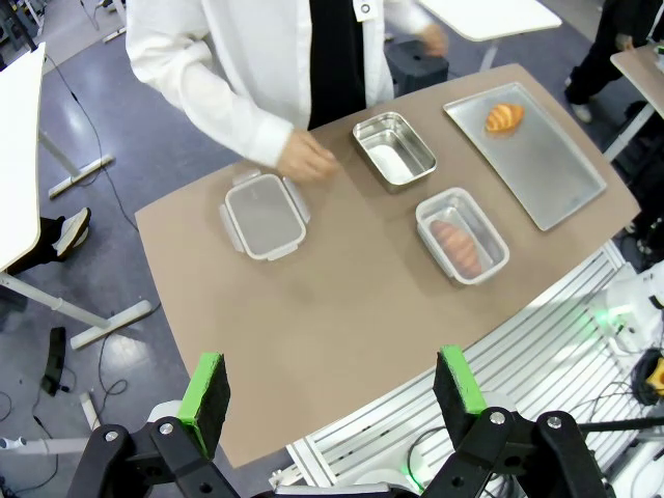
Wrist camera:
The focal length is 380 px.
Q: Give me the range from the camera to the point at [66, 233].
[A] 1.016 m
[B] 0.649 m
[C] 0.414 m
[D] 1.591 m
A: [D] 1.591 m
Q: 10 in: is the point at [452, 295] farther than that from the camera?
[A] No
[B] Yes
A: [B] Yes
